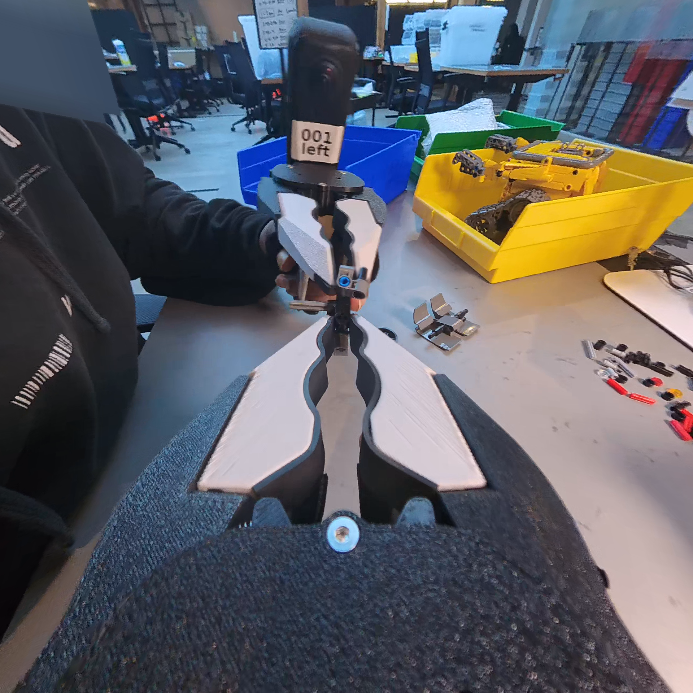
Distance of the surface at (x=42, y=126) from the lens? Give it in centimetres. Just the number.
22
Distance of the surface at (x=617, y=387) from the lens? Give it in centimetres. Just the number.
25
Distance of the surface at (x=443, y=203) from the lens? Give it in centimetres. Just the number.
48
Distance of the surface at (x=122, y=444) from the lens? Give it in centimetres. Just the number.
23
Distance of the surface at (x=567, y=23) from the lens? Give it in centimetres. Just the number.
392
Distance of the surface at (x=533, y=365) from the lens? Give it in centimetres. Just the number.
28
